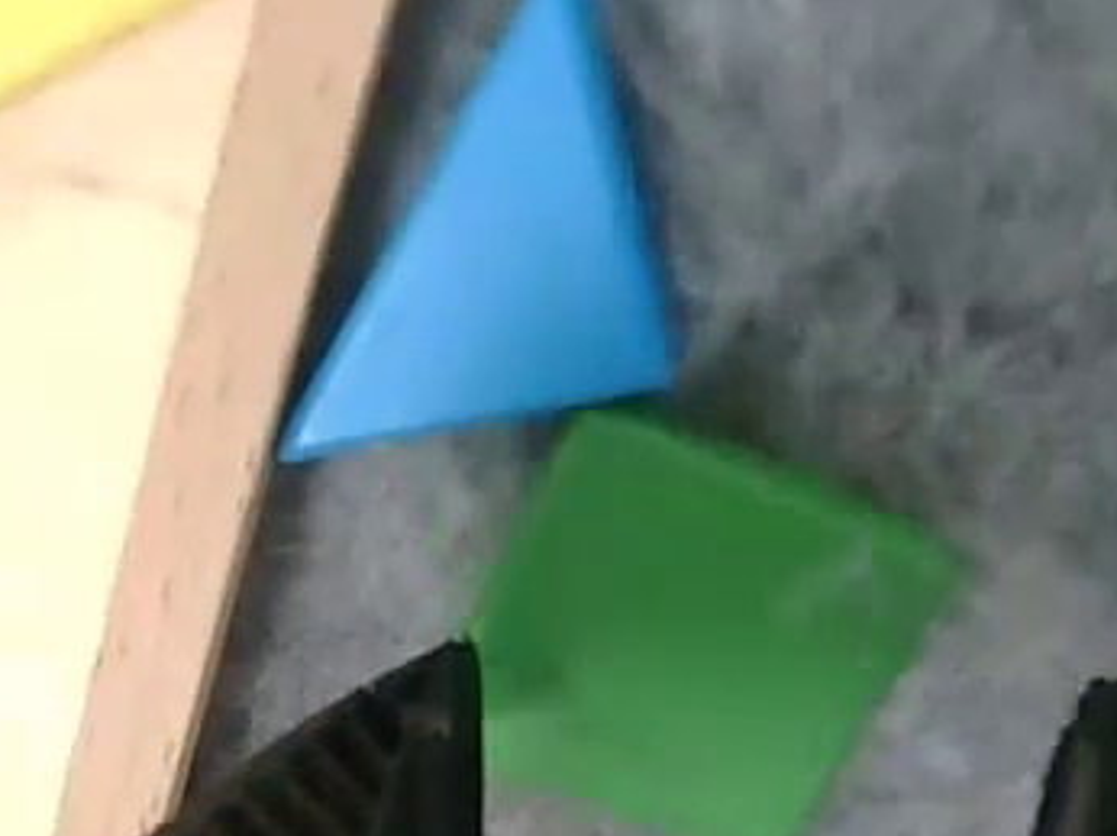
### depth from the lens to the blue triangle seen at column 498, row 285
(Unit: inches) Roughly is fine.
4 inches

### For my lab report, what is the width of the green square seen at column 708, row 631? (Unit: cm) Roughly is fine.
3 centimetres

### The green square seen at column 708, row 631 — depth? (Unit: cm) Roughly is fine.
12 centimetres

